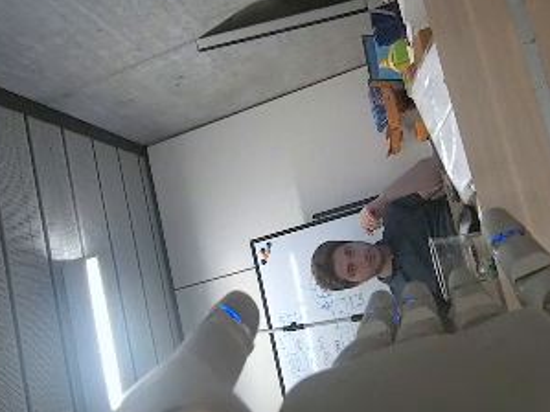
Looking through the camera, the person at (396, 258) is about 1.56 m away.
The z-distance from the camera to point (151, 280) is 2.44 m.
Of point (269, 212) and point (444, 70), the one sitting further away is point (269, 212).
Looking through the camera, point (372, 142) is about 2.32 m away.
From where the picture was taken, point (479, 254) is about 0.57 m away.
